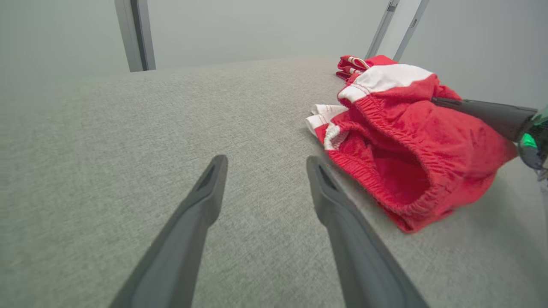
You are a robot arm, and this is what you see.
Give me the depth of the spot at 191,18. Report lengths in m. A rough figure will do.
0.54 m
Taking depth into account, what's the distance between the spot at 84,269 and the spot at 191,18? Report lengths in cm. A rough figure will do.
61 cm
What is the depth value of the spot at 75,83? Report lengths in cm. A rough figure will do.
22 cm
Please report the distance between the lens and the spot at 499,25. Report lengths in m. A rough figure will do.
0.67 m
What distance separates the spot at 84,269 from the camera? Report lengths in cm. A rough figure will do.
9 cm
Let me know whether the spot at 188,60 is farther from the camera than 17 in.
yes
